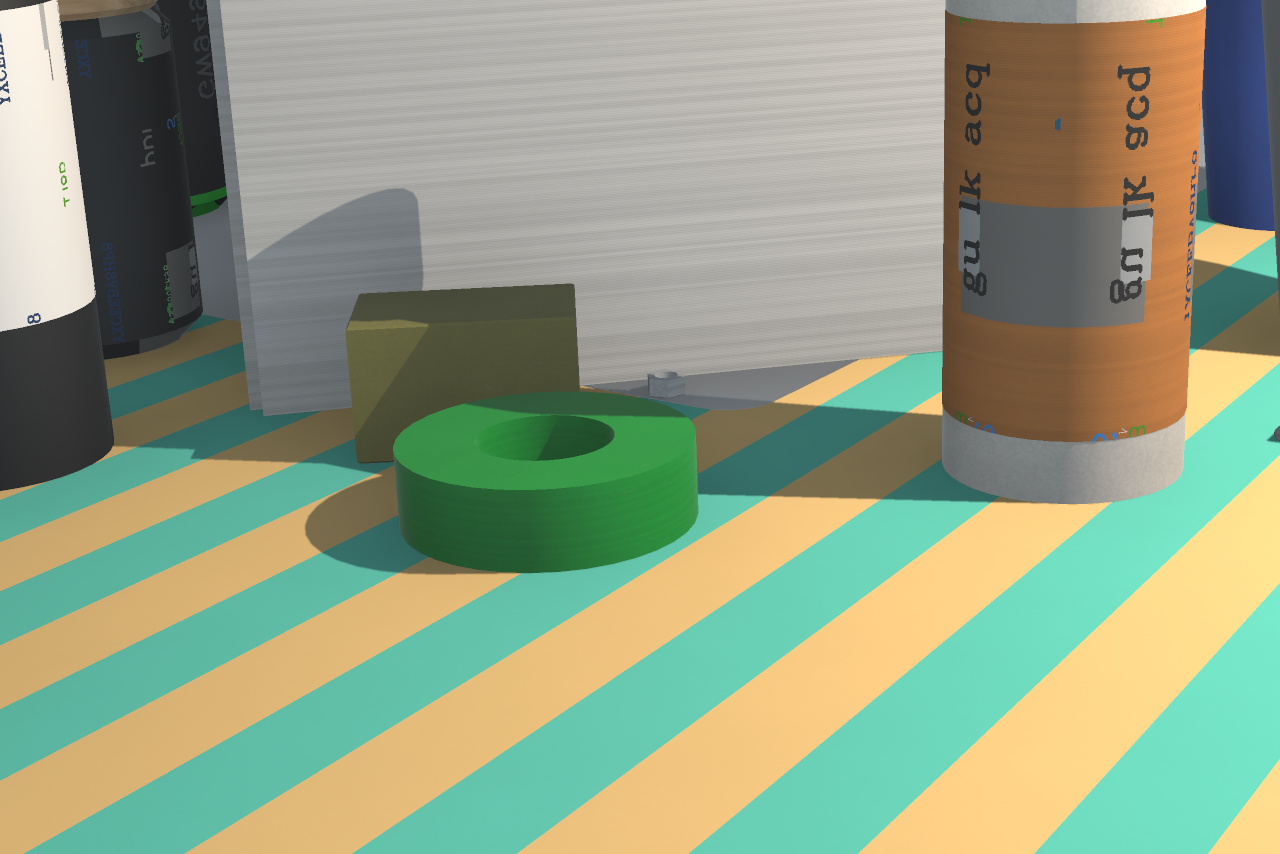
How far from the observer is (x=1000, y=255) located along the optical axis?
447mm

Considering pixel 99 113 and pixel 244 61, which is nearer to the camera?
pixel 244 61

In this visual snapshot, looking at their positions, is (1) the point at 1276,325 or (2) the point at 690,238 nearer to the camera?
(2) the point at 690,238

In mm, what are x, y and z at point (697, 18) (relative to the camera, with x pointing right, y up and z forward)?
(15, 108, 533)

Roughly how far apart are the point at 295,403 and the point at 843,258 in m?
0.156

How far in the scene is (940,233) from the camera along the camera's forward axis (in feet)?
1.854

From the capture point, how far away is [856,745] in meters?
0.352

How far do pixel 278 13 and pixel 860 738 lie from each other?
0.260 meters

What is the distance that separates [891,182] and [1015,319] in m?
0.118

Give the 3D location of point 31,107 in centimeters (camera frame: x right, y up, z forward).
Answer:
(-14.5, 7.6, 47.9)

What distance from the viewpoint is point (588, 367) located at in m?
0.557

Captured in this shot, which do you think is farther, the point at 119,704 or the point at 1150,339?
the point at 1150,339

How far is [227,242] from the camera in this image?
0.745m

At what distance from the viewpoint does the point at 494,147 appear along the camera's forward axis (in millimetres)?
533

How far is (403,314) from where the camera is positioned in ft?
1.648

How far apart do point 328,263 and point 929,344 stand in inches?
6.75

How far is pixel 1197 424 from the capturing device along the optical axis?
507 millimetres

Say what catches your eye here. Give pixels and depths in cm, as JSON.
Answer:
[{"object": "nut", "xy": [666, 383], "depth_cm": 54.2}]
